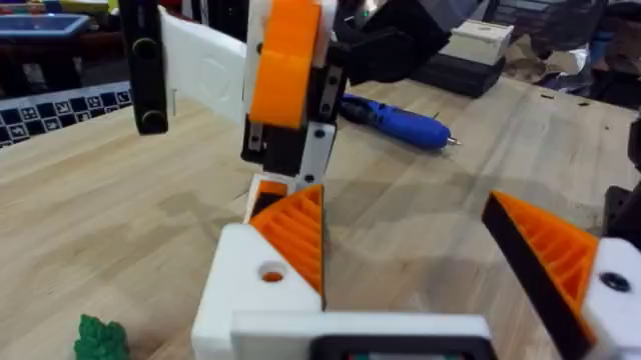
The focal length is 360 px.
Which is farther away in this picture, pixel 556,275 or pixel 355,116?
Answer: Pixel 355,116.
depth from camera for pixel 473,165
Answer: 54.4cm.
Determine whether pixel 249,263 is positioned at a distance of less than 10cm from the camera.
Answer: No.
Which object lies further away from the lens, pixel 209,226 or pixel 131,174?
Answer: Pixel 131,174.
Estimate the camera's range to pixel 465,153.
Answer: 57.3cm.
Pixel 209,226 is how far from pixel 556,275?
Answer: 33.4cm.
